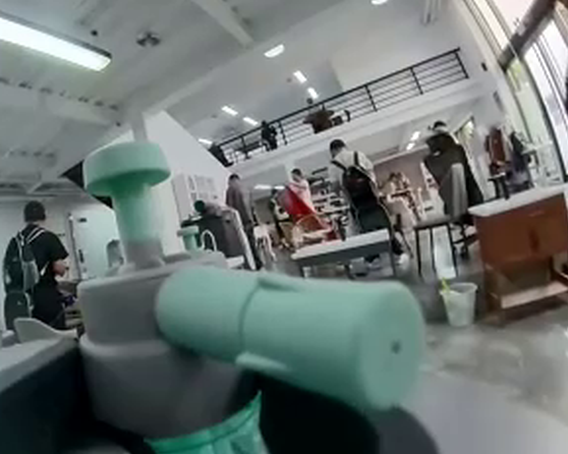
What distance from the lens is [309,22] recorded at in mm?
2406

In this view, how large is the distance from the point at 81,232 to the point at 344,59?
23.998 ft

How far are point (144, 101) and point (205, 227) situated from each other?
5.306ft

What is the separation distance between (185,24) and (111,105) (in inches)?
60.21

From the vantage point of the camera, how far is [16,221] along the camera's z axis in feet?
12.434

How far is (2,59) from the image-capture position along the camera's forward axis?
1445 millimetres

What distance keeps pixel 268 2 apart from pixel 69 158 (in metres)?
3.345

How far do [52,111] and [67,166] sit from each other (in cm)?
151.7

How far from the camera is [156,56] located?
2.421 meters

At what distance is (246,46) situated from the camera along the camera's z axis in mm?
2518

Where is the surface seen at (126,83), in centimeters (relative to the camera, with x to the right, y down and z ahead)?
(-161.8, -159.2, 267.4)

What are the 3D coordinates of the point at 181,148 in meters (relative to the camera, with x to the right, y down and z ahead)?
(-1.636, -1.315, 4.610)

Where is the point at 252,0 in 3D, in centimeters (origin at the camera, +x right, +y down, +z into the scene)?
(-12.9, -192.6, 218.3)

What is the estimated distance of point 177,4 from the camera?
1890 millimetres

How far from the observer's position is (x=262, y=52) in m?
2.630

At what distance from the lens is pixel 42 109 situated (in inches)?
83.32

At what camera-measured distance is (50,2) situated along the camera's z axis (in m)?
1.247
